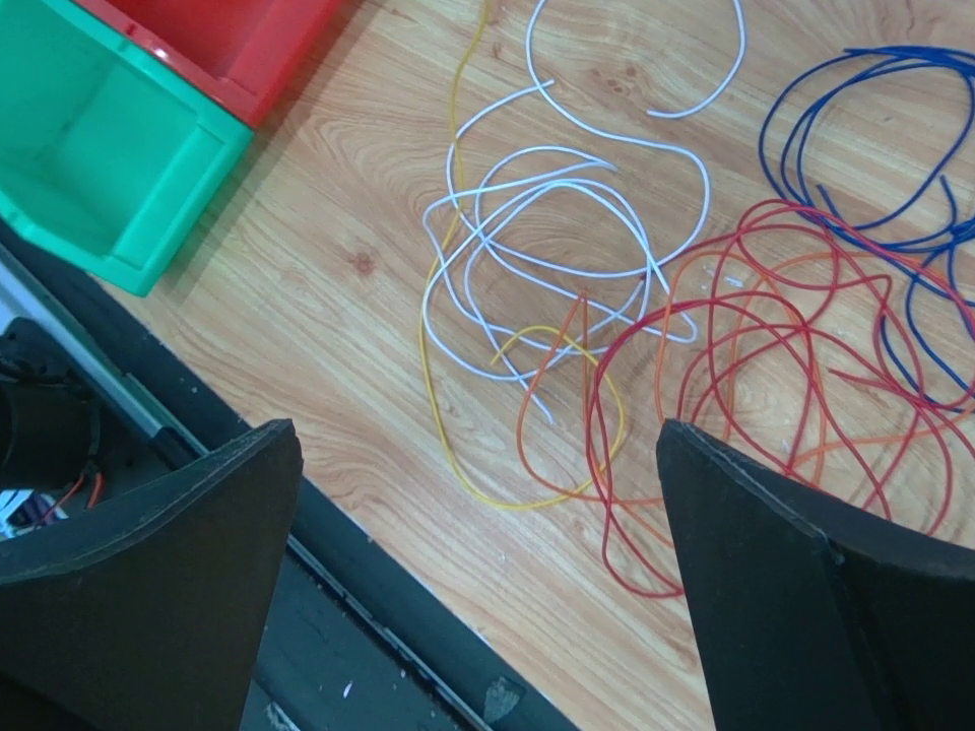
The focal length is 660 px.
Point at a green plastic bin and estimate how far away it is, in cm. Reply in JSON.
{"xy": [92, 145], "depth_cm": 45.8}
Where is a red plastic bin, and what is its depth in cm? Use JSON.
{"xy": [259, 44], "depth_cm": 37.0}
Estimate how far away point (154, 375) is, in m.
0.418
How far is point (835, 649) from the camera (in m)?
0.074
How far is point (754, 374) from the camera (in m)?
0.300
